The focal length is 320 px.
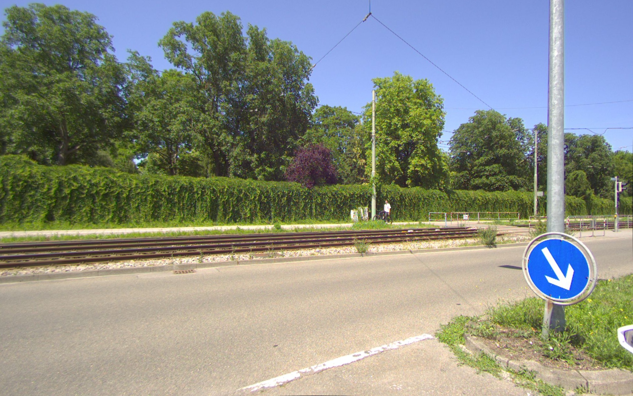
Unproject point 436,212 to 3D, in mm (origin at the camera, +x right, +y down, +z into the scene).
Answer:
(11242, 1061, 31160)

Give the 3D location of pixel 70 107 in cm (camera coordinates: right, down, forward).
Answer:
(-1738, -626, 2267)

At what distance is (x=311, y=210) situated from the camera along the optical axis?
24.1 metres

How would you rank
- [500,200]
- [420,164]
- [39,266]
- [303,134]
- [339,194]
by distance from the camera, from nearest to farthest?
1. [39,266]
2. [339,194]
3. [303,134]
4. [420,164]
5. [500,200]

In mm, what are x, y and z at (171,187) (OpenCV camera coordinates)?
(-8663, -721, 19113)

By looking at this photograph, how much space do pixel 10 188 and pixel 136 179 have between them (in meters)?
5.29

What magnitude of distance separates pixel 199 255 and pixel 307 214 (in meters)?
15.4

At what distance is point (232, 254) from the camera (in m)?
8.82

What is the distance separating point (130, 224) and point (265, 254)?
1203 cm

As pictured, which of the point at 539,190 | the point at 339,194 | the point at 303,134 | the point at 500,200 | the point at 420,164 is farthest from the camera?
the point at 539,190

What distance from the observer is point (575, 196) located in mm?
46983

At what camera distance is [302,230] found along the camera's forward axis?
701 inches

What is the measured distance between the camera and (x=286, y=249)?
34.0 ft

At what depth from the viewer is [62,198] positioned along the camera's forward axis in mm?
16456

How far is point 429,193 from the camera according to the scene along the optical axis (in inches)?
1214

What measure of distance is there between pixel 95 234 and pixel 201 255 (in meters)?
7.40

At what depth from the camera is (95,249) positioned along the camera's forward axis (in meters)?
9.72

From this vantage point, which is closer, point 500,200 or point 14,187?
point 14,187

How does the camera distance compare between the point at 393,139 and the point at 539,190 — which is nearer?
the point at 393,139

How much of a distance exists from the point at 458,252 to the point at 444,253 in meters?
0.52

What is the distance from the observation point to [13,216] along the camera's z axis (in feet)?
50.7

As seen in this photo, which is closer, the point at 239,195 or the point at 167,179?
the point at 167,179

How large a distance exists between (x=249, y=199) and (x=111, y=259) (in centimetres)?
1308
